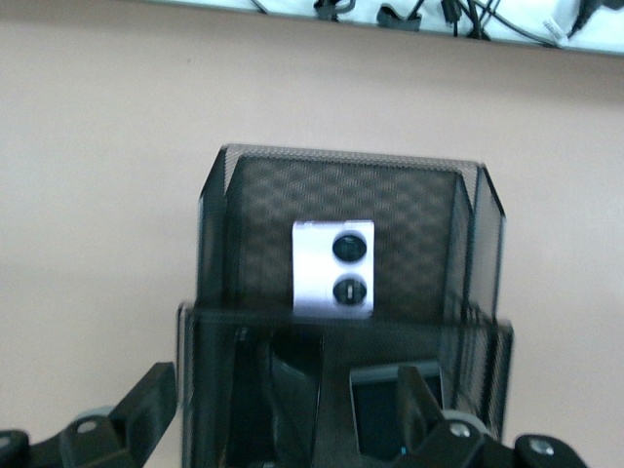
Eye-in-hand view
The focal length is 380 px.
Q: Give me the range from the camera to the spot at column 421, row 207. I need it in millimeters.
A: About 425 millimeters from the camera.
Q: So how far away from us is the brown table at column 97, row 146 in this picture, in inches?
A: Depth: 16.4 inches.
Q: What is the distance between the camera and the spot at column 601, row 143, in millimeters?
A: I'd say 423 millimeters.
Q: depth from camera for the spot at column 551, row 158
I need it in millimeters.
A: 424 millimeters, roughly.
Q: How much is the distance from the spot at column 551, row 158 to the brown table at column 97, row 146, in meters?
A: ~0.511 meters
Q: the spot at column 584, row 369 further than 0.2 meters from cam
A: yes
